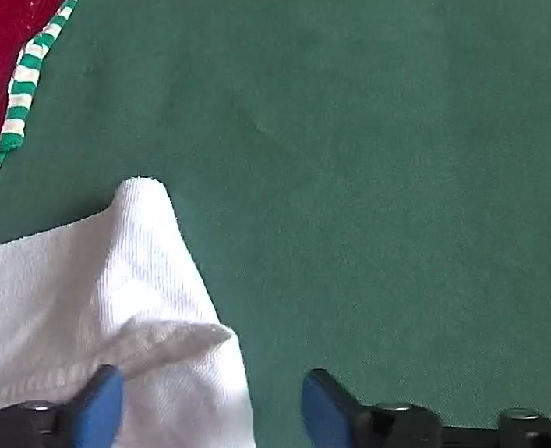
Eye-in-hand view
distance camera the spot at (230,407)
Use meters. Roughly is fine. About 0.16 meters
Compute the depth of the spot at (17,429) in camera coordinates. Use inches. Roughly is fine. About 3 inches
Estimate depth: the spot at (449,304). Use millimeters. About 177 millimeters
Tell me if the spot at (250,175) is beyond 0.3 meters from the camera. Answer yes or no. No
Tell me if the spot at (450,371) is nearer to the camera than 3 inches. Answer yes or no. No
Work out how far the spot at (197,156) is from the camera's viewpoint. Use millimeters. About 243 millimeters
